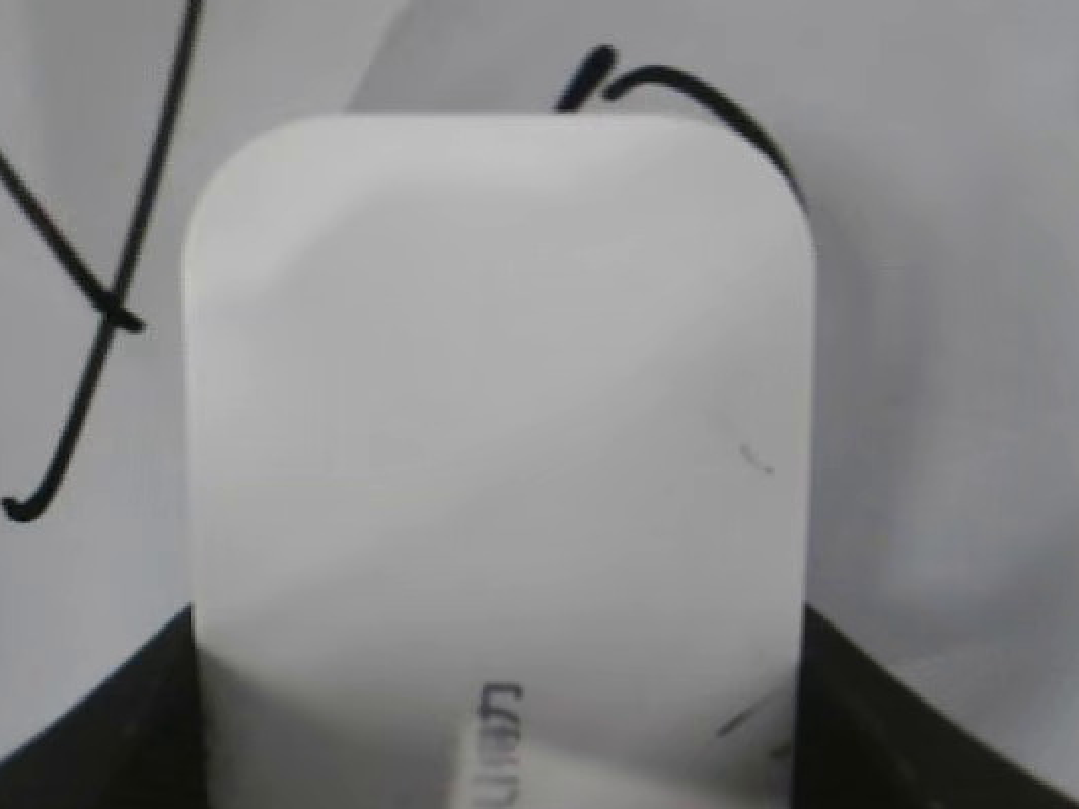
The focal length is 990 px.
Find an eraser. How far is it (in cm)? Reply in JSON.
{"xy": [499, 406], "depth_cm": 9.5}
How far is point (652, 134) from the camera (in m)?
0.092
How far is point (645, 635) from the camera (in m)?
0.097
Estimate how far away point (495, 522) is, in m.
0.096
